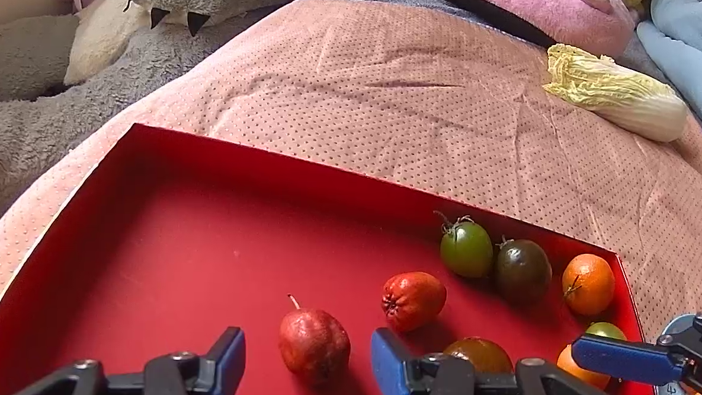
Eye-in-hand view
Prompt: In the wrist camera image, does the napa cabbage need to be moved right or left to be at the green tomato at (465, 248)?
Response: left

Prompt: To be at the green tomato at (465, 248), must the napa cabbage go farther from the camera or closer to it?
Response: closer

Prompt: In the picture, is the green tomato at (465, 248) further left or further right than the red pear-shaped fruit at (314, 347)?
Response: right

